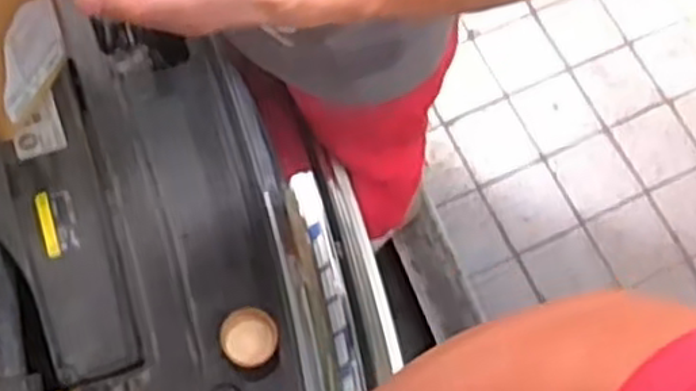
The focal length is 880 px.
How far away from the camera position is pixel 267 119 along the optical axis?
0.914 metres

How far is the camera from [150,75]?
0.888 metres

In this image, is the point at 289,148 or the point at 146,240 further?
the point at 289,148

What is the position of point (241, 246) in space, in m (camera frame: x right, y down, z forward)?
(-0.101, 0.048, 0.839)

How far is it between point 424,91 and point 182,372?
0.397 meters

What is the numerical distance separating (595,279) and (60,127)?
120.1cm

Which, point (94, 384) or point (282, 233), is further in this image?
point (282, 233)

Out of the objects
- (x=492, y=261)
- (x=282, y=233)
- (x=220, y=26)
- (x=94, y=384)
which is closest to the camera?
(x=220, y=26)

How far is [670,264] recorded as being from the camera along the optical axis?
1.787 m

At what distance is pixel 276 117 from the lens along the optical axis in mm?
916

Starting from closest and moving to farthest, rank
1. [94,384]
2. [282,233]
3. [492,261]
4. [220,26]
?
[220,26] → [94,384] → [282,233] → [492,261]

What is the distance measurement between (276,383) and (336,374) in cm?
10.3

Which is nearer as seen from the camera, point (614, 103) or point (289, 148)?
point (289, 148)

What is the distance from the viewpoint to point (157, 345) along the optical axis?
2.608 ft

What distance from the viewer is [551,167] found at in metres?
1.820

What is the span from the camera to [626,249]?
1.787 meters

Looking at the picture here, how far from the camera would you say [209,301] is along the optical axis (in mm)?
817

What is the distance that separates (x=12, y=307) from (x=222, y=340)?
0.627 feet

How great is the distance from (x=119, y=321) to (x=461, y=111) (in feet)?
3.844

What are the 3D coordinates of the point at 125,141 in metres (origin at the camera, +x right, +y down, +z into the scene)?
(-0.217, -0.053, 0.849)

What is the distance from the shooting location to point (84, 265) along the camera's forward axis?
79.0 centimetres

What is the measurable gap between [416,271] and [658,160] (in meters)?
0.617

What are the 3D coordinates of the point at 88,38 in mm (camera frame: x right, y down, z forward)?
(-264, -159, 880)
